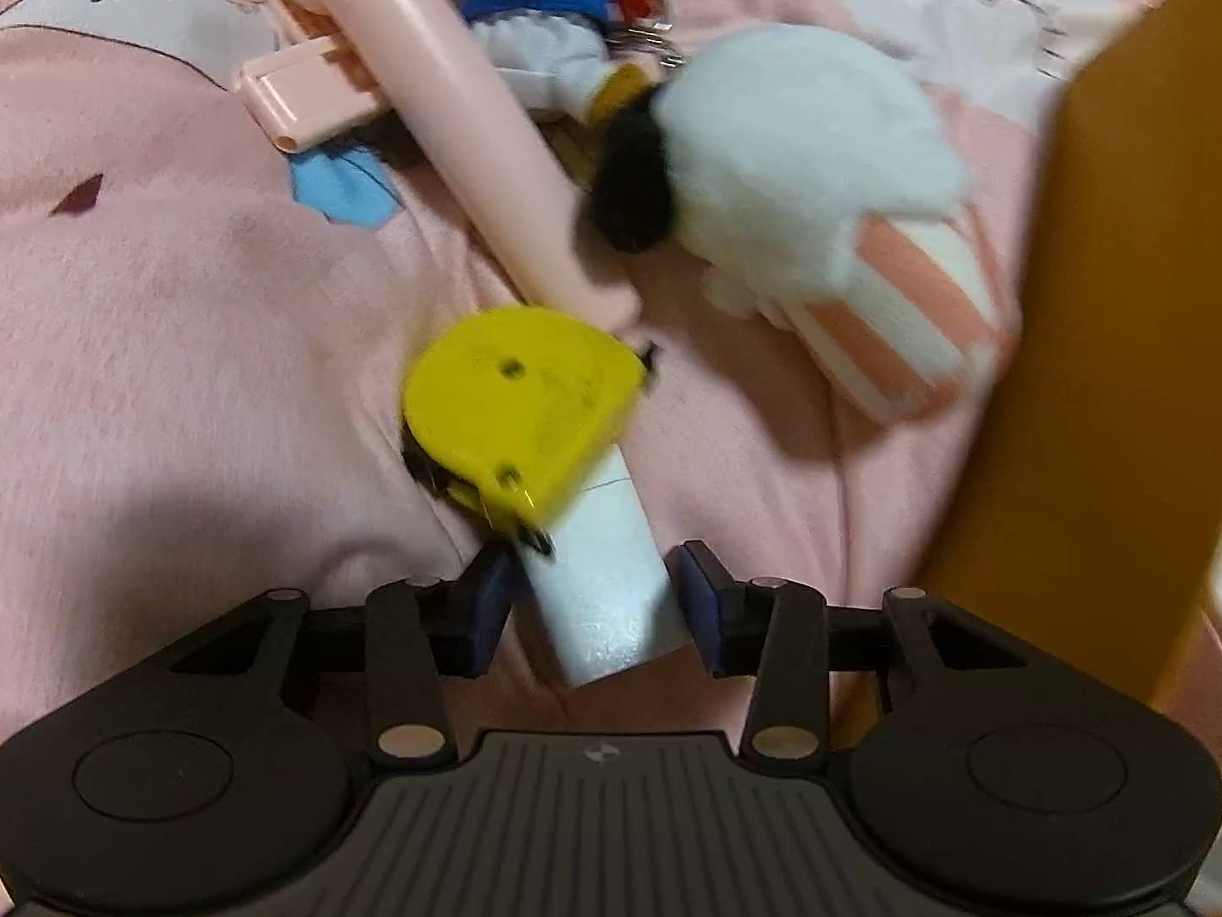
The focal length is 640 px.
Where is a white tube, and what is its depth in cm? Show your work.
Location: (606, 587)
Endpoints: (529, 594), (656, 545)
Size in pixels = √((656 - 529)² + (594 - 545)²) = 136 px
Physical size ≈ 3.0 cm
Distance from the camera = focal length × physical size / size in pixels = 640 × 3.0 / 136 = 14.1 cm
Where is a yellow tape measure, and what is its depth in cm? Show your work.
Location: (517, 412)
Endpoints: (434, 341), (597, 464)
Size in pixels = √((597 - 434)² + (464 - 341)²) = 204 px
Physical size ≈ 4.9 cm
Distance from the camera = focal length × physical size / size in pixels = 640 × 4.9 / 204 = 15.4 cm
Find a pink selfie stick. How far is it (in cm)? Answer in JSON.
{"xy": [419, 84], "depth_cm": 14.4}
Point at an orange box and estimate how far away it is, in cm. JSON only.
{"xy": [1126, 314], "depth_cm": 13.0}
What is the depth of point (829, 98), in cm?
12.6
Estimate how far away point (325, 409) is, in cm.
11.7
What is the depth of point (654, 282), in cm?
17.6
